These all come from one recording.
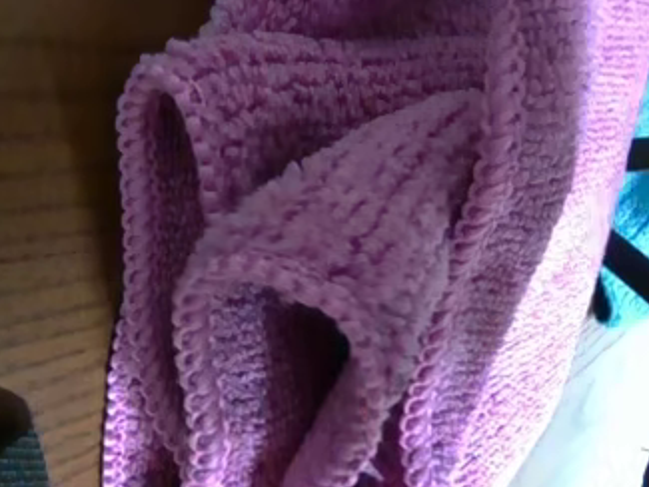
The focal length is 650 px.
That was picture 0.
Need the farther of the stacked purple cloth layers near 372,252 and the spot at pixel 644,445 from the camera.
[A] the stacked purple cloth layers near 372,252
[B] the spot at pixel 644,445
[B]
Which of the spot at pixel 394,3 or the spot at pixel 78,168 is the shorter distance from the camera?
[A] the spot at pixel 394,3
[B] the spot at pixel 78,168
[B]
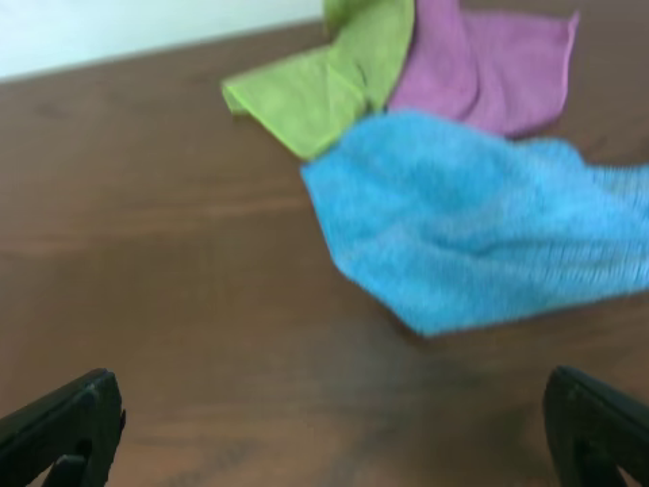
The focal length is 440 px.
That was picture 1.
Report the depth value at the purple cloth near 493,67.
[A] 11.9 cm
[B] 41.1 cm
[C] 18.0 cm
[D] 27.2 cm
[B]
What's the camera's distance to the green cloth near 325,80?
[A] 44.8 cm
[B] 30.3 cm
[A]
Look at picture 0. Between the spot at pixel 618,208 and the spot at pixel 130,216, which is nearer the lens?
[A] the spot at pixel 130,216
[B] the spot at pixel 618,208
[A]
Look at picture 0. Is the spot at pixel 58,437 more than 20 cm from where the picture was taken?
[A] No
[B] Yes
[A]
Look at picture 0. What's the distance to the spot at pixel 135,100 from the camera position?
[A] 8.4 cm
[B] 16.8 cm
[A]
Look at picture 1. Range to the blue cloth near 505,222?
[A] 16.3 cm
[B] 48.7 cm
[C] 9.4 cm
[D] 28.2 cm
[D]
